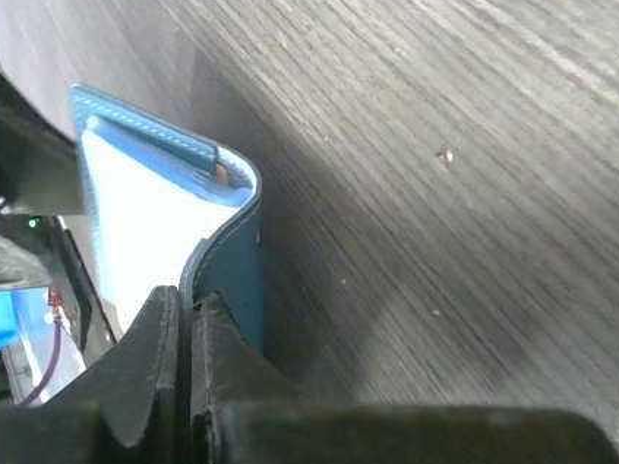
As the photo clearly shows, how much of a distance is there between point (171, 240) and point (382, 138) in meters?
0.07

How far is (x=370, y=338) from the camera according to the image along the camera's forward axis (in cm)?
16.7

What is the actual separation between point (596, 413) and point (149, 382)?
7.7 centimetres

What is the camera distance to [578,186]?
0.358ft

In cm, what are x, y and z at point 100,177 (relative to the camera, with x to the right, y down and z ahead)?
(-6.4, -1.7, 18.7)

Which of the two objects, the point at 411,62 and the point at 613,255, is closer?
the point at 613,255

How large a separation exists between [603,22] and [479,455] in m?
0.08

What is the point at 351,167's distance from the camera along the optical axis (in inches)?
6.14

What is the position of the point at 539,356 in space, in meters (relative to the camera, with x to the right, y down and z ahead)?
(0.041, 0.023, 0.124)

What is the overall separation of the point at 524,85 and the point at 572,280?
33 mm

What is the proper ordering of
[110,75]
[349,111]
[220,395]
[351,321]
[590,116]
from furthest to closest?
1. [110,75]
2. [351,321]
3. [349,111]
4. [590,116]
5. [220,395]

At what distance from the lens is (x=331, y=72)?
0.503 ft

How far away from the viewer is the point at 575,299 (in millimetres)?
115

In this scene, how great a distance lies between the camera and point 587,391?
0.384 ft

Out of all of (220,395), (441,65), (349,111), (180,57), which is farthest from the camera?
(180,57)

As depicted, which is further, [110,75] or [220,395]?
[110,75]

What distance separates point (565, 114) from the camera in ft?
0.35

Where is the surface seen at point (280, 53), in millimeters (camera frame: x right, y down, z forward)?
(-8, -48, 170)

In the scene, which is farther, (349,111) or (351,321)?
(351,321)

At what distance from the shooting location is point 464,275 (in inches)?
5.29

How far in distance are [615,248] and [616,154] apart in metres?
0.01

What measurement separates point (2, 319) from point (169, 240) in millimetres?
850

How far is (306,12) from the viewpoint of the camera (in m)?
0.16
